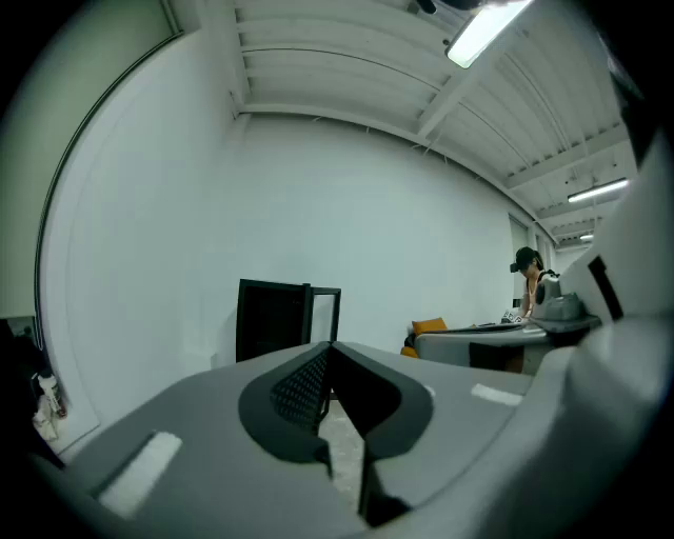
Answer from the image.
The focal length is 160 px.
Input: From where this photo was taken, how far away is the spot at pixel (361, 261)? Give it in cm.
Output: 132.7 cm
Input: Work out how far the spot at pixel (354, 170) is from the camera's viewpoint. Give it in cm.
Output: 139.1 cm
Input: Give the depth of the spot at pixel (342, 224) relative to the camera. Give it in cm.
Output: 132.3 cm
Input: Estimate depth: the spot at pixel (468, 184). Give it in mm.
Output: 1734 mm
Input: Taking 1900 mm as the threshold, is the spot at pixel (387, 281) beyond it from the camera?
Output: no
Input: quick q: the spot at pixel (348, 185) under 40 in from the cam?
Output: no
